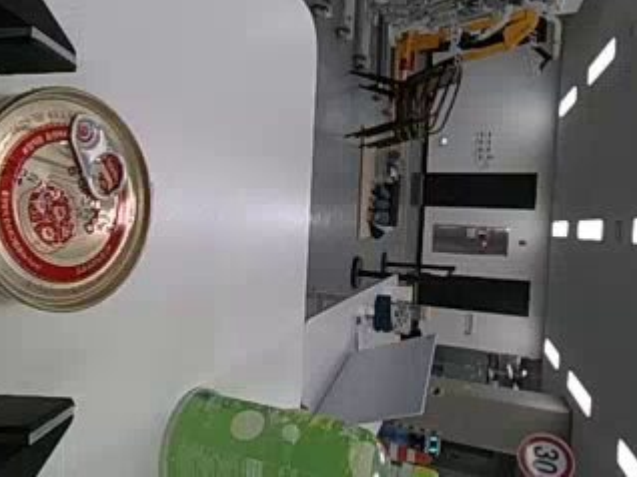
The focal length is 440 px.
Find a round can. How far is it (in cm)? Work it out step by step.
Position in the image: (35, 241)
Endpoints: (37, 91), (37, 307)
Apparent size = 307 - 91 = 216 px
True size ≈ 7.0 cm
Depth = focal length × true size / apparent size = 440 × 7.0 / 216 = 14.3 cm
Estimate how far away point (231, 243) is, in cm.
32.6
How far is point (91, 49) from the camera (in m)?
0.20
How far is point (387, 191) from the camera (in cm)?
510.4
